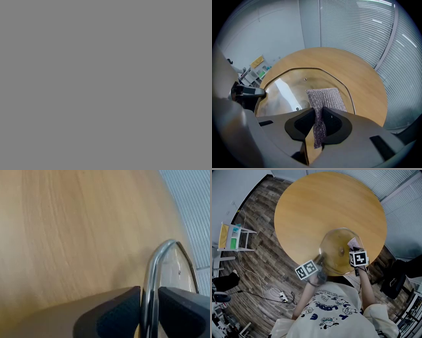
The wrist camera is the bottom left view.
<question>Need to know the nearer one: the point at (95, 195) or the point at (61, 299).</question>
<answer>the point at (61, 299)</answer>
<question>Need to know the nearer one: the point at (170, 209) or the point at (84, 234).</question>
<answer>the point at (84, 234)</answer>
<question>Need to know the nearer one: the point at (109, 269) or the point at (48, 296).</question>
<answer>the point at (48, 296)</answer>
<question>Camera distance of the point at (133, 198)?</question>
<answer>25.5 cm</answer>
